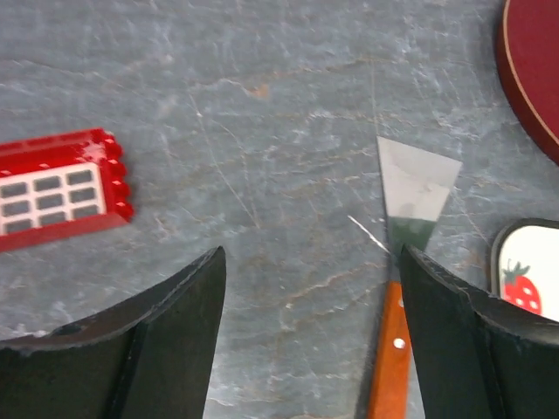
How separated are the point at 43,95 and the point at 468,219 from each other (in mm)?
361

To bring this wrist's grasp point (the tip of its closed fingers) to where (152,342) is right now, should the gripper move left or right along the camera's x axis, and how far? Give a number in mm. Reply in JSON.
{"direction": "left", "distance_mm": 41}

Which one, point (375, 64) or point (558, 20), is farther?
point (558, 20)

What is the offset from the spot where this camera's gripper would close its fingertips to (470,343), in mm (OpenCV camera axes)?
(28, 11, -70)

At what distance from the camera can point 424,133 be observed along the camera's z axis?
0.336 m

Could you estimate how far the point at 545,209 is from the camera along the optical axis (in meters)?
0.326

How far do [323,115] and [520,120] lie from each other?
7.83 inches

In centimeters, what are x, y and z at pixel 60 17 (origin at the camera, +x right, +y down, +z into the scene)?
(-18.0, -15.9, 33.3)

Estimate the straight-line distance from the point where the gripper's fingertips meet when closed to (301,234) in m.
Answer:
0.151

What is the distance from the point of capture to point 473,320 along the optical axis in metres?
0.078

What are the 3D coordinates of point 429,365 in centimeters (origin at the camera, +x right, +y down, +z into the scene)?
(4.5, 4.7, 10.8)

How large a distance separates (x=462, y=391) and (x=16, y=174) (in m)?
0.317

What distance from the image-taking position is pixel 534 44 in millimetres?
375

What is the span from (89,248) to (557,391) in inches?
11.47

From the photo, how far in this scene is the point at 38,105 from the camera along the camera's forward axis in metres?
0.310

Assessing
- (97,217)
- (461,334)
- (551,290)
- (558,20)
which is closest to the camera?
(461,334)

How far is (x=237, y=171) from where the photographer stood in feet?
1.015

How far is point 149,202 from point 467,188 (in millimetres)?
268

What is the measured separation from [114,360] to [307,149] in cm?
26.8

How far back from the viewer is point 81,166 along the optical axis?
11.68 inches

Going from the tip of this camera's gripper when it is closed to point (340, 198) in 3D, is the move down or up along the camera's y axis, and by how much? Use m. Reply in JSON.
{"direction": "up", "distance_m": 0.028}

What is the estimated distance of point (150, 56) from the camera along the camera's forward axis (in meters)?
0.331

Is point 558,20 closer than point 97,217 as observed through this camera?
No

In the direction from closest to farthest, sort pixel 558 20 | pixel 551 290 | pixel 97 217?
1. pixel 97 217
2. pixel 551 290
3. pixel 558 20

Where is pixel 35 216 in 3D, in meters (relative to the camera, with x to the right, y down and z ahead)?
(-0.171, 0.005, 0.284)

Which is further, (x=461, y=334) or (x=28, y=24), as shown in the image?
(x=28, y=24)

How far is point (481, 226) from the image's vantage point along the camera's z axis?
0.315 meters
